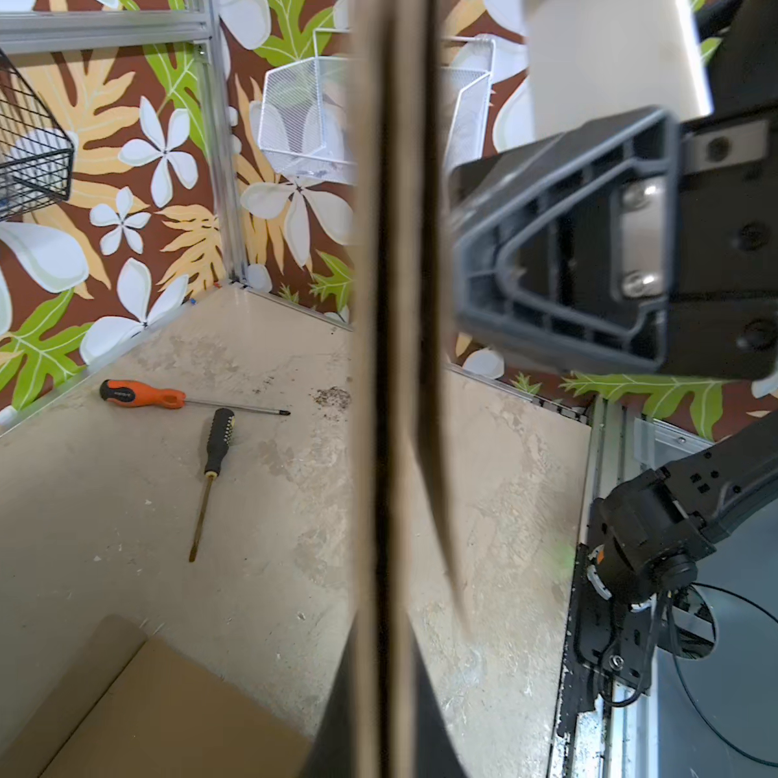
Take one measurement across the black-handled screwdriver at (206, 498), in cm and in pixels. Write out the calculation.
Actual span ~ 18.5 cm
Edges: (194, 560), (225, 407)
Apparent span = sqrt((225 - 194)**2 + (560 - 407)**2) = 156 px
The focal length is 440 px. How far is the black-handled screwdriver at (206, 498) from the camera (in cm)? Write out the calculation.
Distance from the camera = focal length * actual span / apparent span = 440 * 18.5 / 156 = 52.2 cm
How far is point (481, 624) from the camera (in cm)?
45.4
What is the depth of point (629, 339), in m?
0.114
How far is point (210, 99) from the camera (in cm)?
72.0
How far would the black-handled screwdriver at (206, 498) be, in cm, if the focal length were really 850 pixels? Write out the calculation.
Distance from the camera = focal length * actual span / apparent span = 850 * 18.5 / 156 = 100.8 cm
